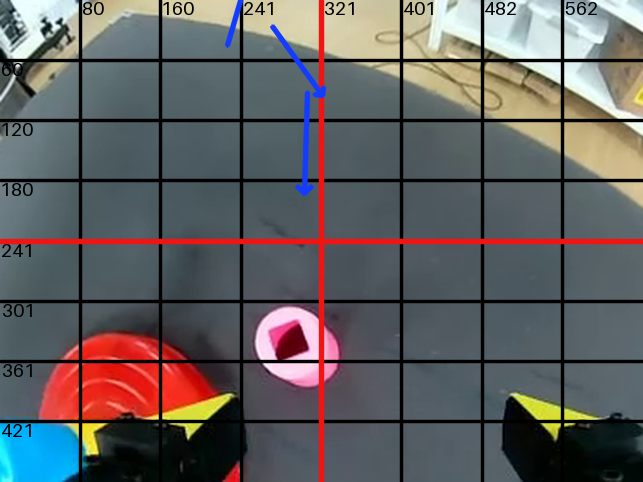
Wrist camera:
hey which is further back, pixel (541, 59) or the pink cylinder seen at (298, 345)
Pixel (541, 59).
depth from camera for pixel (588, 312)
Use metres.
Approx. 0.197 m.
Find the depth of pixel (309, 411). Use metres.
Approx. 0.203 m.
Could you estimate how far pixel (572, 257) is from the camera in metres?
Approx. 0.216 m.
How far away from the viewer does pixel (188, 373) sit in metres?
Approx. 0.210 m.
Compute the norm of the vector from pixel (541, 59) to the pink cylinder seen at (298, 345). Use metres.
Approx. 1.431 m.
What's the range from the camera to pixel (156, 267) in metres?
Approx. 0.262 m.
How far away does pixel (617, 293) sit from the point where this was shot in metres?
Approx. 0.198 m.
